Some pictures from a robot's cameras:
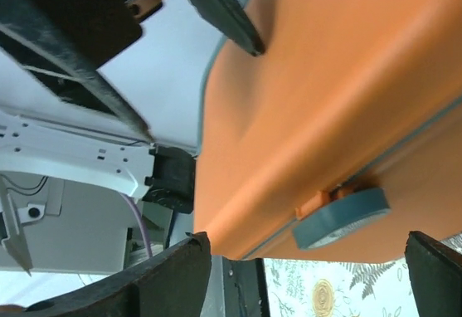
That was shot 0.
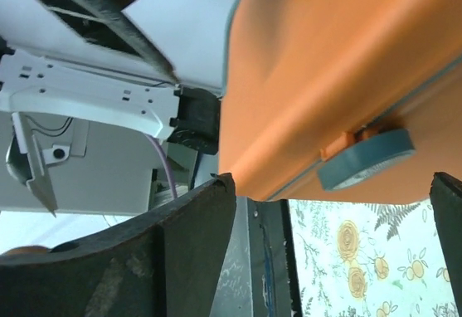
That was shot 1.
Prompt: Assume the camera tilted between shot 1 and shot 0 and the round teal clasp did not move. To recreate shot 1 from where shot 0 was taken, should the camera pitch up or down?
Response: down

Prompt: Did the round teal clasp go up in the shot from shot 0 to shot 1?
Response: yes

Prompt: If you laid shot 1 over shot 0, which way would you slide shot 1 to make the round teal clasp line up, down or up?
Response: down

